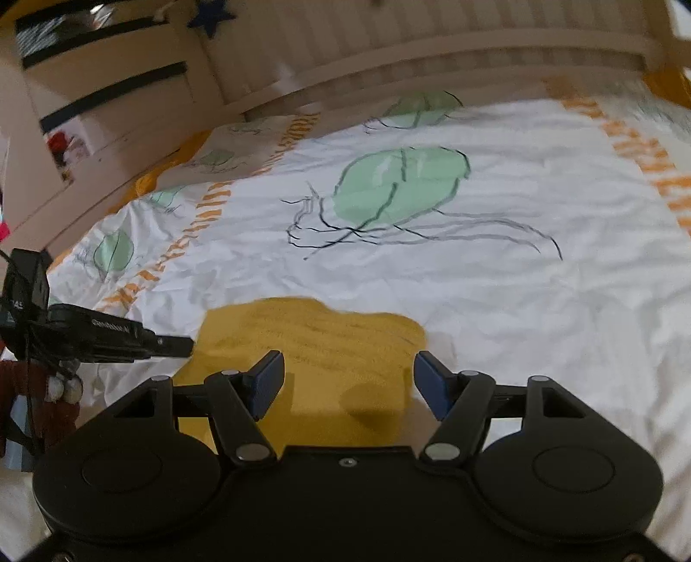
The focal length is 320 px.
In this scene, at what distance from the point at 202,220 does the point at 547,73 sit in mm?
1116

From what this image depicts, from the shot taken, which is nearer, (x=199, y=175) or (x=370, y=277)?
(x=370, y=277)

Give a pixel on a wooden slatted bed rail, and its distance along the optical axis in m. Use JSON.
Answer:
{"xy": [432, 48], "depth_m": 0.858}

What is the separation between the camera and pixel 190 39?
1.012 meters

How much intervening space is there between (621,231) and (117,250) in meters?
0.903

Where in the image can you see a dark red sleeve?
[39, 389]

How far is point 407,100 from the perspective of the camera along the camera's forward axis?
2.763ft

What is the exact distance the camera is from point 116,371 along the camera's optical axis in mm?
312

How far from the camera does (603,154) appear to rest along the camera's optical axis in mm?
330

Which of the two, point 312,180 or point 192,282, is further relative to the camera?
point 312,180

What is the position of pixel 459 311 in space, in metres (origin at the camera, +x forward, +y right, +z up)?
(0.235, 0.084, -0.021)

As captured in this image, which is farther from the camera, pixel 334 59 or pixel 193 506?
pixel 334 59

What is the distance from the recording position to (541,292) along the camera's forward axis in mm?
220

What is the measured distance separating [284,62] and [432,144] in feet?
3.055

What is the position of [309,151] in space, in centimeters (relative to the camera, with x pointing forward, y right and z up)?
(80.5, -10.5, 35.4)

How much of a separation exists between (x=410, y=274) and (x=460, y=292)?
0.057 metres

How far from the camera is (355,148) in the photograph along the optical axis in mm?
700

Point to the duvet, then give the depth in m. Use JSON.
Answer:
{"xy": [518, 303], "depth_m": 0.220}

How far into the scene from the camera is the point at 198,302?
38.6cm

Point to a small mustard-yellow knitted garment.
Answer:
(320,337)

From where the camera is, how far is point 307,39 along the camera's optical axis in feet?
3.234
